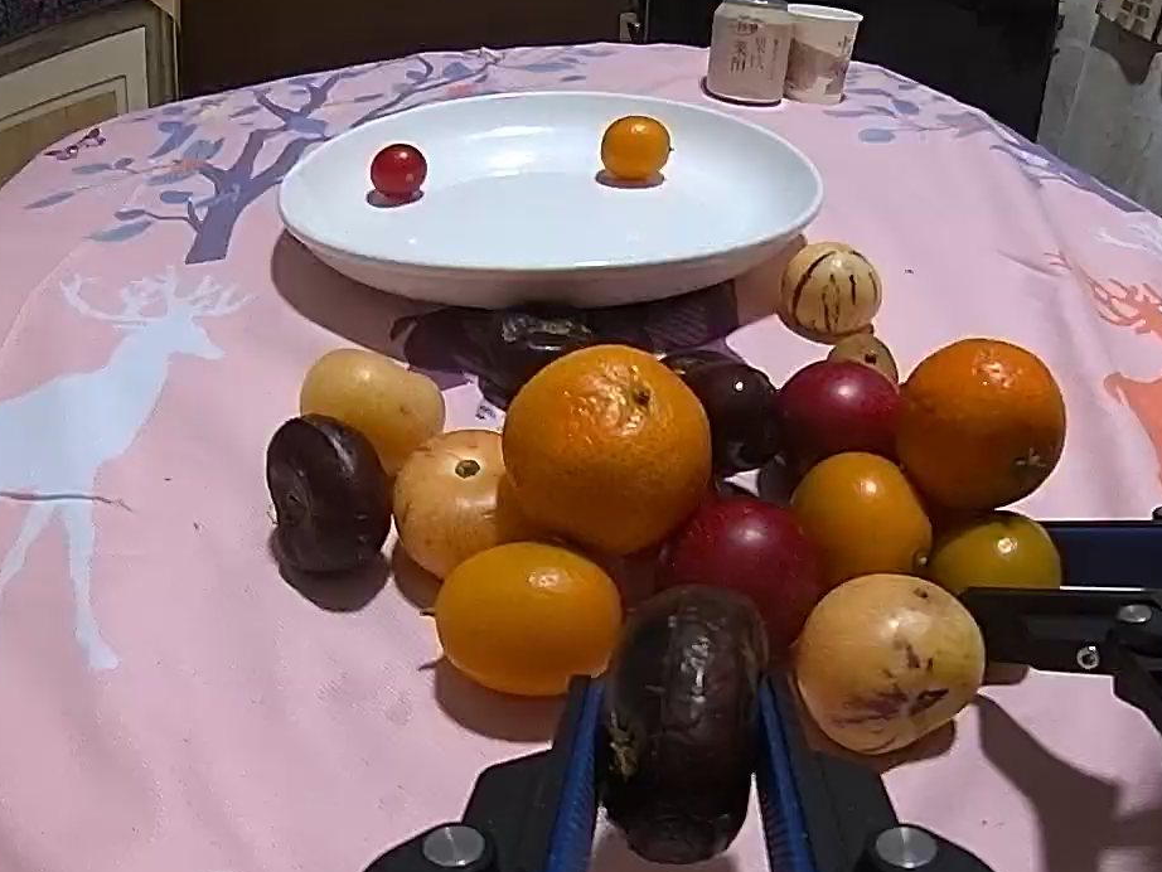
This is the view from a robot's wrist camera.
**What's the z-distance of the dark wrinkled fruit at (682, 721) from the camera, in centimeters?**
9.5 centimeters

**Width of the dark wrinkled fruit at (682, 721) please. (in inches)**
0.8 inches

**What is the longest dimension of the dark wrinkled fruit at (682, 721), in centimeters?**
4.0 centimeters

